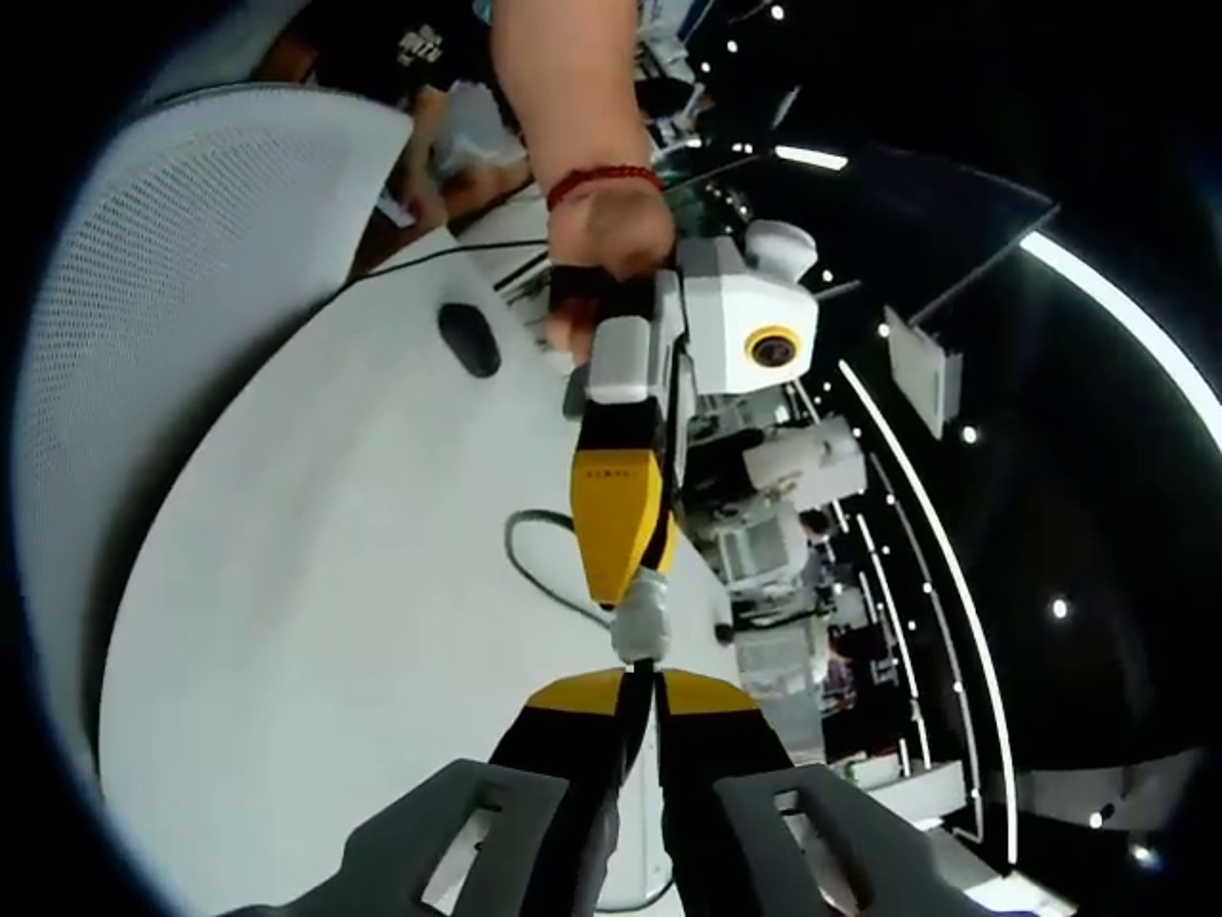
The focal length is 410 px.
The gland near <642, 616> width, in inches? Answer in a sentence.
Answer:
To fit around the gland near <642, 616>, the fingers should spread 0.6 inches.
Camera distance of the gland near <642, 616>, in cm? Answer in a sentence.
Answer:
The gland near <642, 616> appears at a camera distance of 11.6 centimetres.
